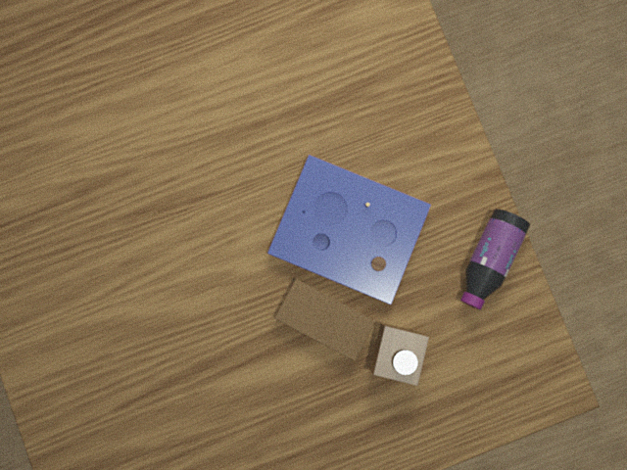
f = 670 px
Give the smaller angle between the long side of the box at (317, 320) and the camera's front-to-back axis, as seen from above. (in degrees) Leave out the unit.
62

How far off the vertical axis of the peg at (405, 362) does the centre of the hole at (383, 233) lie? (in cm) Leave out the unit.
17.1

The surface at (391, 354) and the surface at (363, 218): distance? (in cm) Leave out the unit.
18.8

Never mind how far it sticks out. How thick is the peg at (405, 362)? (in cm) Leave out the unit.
3.0

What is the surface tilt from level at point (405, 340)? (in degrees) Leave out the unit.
0

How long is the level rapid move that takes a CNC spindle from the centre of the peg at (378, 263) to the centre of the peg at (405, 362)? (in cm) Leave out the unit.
13.1

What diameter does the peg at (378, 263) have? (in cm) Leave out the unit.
2.0

